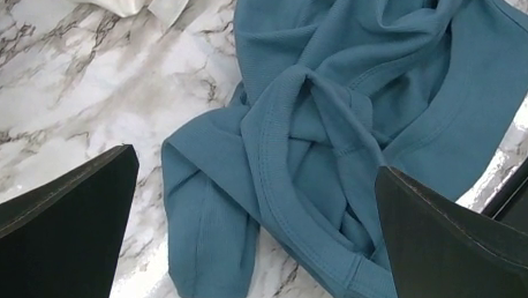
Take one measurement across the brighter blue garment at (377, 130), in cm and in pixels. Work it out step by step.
Actual span ~ 18.4 cm
Edges: (238, 62), (475, 178)
Span in pixels = sqrt((475 - 238)**2 + (178 - 62)**2) = 264 px
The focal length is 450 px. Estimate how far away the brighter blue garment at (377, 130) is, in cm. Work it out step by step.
Distance = focal length * actual span / span in pixels = 450 * 18.4 / 264 = 31.4 cm
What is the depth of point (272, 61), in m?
0.306
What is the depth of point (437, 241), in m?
0.094
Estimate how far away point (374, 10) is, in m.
0.288
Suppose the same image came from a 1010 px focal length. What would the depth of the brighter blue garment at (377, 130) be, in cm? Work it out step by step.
Distance = focal length * actual span / span in pixels = 1010 * 18.4 / 264 = 70.4 cm
